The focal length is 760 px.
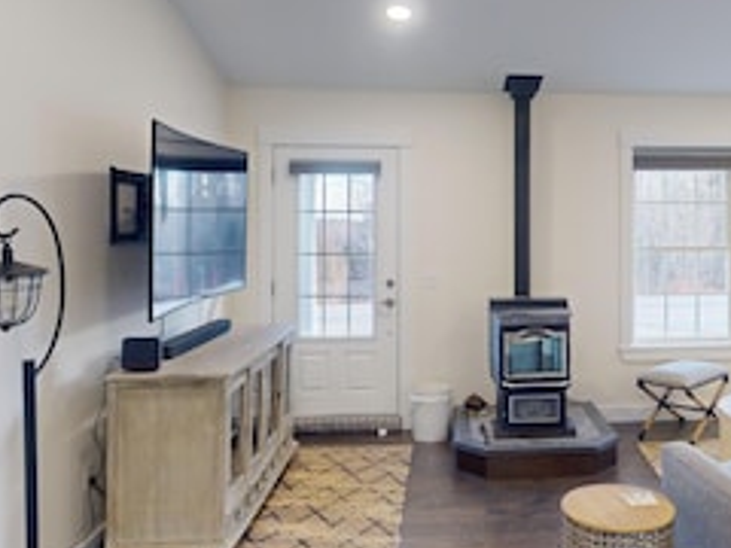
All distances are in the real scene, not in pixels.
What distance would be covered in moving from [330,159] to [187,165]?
1.89 meters

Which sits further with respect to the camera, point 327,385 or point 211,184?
point 327,385

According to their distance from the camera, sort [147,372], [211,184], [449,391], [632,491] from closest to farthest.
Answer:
1. [632,491]
2. [147,372]
3. [211,184]
4. [449,391]

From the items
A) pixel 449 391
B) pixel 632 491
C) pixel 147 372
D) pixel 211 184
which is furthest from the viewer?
pixel 449 391

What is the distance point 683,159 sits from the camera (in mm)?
5413

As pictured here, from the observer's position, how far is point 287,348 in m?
4.83

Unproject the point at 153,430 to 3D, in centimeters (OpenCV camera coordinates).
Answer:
(-84, 66, 342)

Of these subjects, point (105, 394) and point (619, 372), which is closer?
point (105, 394)

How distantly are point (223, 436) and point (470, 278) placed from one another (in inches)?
104

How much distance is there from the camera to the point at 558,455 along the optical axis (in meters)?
4.37

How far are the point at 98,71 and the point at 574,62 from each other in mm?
2884

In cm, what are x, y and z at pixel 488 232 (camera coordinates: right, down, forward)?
(96, -30, 553)

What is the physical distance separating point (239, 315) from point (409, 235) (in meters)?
1.34

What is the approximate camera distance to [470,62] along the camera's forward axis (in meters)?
5.04

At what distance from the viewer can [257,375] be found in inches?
162

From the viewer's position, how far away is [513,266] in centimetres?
546

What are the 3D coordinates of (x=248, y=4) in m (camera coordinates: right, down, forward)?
(-0.60, -1.54, 4.55)

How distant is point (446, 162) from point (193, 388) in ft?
9.28

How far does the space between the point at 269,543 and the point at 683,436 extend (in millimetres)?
2963

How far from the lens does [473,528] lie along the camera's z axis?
364cm

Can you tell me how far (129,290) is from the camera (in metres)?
4.05

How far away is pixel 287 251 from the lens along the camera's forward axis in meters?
5.69

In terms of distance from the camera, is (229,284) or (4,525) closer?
(4,525)
